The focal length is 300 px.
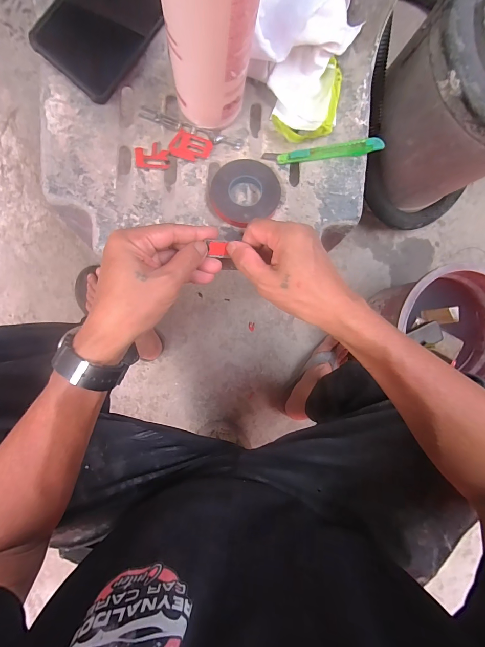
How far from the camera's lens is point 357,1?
1.123ft

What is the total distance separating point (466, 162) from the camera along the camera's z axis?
50.0 centimetres

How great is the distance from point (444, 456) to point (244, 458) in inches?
9.37

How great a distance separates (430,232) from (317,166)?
597 mm

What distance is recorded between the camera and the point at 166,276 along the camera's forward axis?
0.836 ft

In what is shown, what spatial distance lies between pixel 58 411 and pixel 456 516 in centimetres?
41.7

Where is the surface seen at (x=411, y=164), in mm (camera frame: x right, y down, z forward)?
(315, -296, 557)

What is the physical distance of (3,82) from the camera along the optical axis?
0.647m

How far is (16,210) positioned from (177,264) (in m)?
0.649

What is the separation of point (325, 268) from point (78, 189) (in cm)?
27.9

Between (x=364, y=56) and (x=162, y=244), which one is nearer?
(x=162, y=244)

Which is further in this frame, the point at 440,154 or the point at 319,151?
the point at 440,154

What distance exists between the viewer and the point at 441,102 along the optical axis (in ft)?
1.434

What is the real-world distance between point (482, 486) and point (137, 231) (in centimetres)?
36.9

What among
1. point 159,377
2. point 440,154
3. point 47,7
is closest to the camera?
point 47,7

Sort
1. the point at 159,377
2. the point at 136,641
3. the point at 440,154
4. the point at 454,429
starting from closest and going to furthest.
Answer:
the point at 136,641, the point at 454,429, the point at 440,154, the point at 159,377

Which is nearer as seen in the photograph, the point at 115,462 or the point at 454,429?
the point at 454,429

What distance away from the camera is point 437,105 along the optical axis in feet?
1.458

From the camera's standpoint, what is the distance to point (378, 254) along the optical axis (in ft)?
2.588

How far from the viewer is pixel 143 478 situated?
0.370 metres

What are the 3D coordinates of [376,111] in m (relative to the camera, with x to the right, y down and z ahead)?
(0.249, -0.394, 0.555)

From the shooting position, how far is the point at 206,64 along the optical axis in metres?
0.276

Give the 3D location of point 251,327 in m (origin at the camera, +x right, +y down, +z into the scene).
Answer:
(0.024, 0.011, 0.770)
